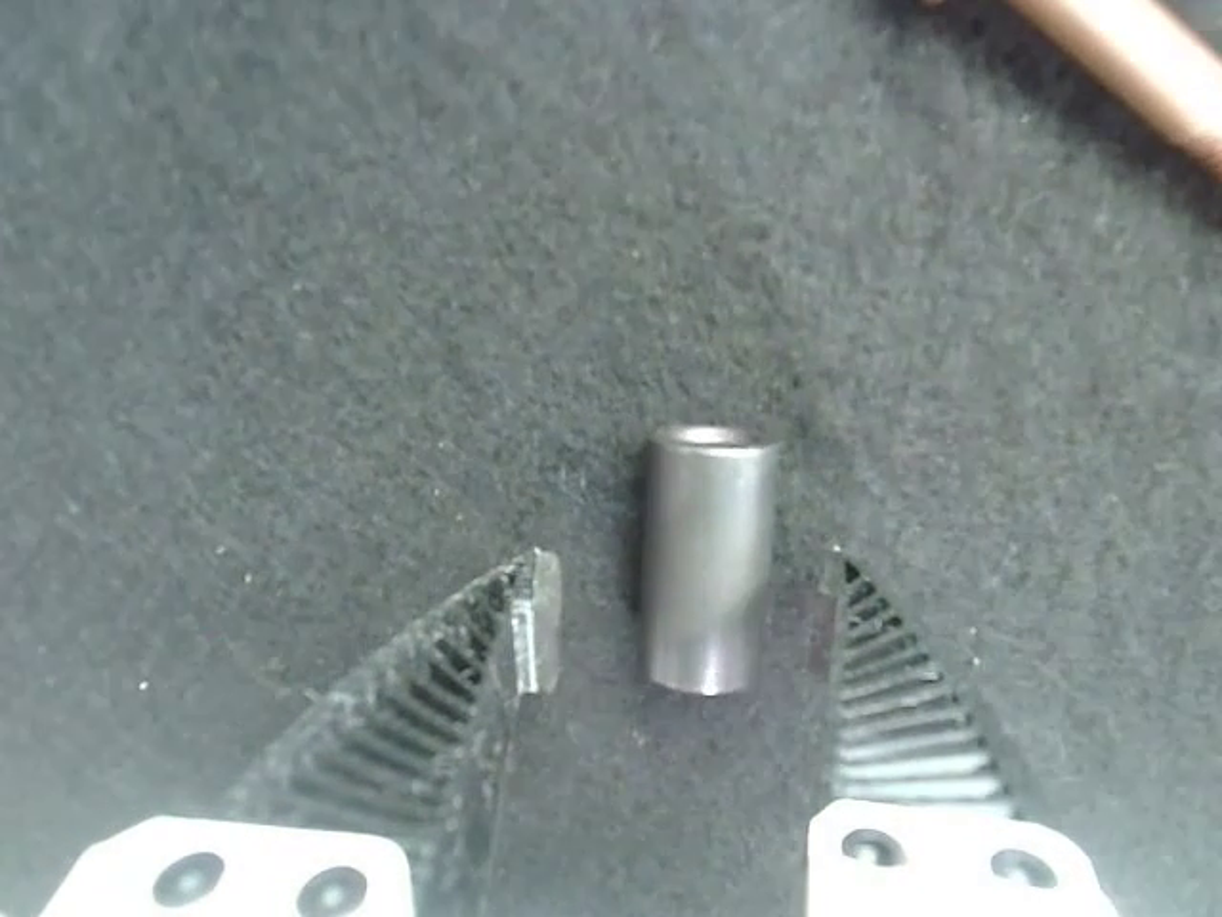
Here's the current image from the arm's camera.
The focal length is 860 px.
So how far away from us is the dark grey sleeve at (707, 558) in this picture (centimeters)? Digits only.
12.8

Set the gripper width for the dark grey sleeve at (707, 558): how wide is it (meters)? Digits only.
0.019

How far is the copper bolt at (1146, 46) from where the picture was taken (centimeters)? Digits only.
11.9

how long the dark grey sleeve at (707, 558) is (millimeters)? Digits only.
41

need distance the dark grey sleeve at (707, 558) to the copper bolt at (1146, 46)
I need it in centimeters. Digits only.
9.3

